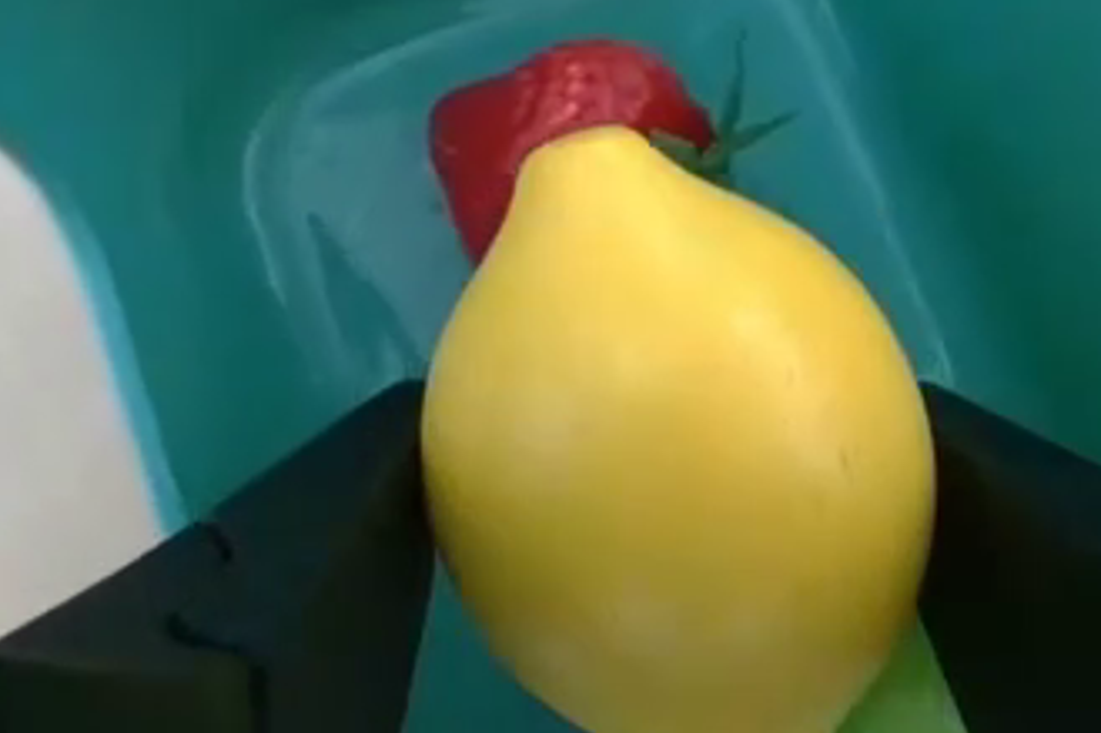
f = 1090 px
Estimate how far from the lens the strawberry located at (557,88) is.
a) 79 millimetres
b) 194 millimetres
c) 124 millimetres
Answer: c) 124 millimetres
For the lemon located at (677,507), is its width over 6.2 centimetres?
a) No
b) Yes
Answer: a) No
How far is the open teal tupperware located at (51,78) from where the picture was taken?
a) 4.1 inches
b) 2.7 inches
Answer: a) 4.1 inches
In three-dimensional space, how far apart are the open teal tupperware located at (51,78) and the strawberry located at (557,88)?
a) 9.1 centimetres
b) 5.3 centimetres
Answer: b) 5.3 centimetres
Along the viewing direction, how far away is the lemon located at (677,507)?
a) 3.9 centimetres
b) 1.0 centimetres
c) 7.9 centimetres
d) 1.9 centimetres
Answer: c) 7.9 centimetres
